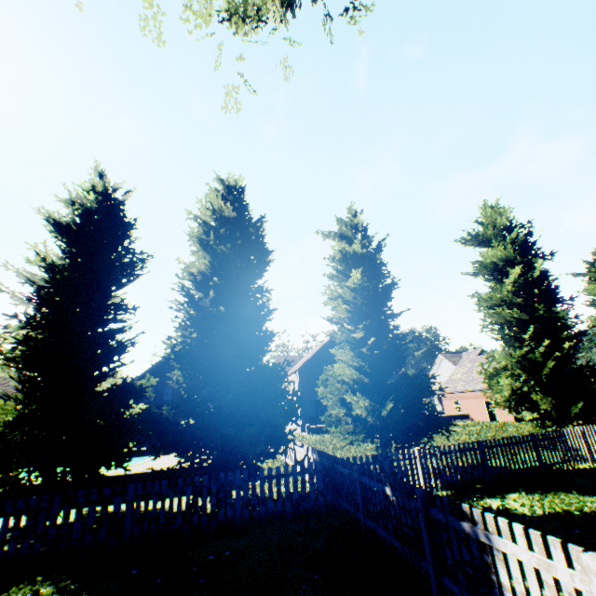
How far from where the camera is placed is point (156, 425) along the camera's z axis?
9062mm

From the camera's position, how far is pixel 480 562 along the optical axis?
3.59m

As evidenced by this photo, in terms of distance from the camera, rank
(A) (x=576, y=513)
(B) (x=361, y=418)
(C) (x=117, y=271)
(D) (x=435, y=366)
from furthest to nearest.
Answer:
(D) (x=435, y=366)
(B) (x=361, y=418)
(C) (x=117, y=271)
(A) (x=576, y=513)

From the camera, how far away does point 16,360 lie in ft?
27.7

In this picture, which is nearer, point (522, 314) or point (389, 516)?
point (389, 516)

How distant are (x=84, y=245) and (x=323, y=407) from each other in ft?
98.9

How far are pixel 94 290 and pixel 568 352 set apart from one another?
794 inches

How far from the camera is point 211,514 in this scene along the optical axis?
23.9 feet

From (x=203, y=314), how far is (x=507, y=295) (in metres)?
15.2

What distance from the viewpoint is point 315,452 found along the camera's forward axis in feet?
34.3

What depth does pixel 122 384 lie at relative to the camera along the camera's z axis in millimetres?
9633

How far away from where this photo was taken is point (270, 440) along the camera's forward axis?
9359mm

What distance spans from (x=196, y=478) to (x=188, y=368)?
3.30 meters

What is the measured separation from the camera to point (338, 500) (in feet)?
26.5

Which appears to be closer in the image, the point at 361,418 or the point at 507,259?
the point at 361,418

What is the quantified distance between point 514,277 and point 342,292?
9.34m

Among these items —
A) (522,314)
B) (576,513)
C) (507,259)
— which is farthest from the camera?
(507,259)

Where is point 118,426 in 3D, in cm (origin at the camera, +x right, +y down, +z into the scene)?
(-551, 397, 916)

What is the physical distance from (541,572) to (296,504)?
6.18 meters

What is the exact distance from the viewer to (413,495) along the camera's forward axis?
4.92m

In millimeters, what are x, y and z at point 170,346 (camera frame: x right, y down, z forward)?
(-4549, 1750, 10664)

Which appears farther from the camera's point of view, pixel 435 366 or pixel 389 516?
pixel 435 366

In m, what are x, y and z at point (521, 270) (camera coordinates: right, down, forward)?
(12.12, -1.49, 16.19)
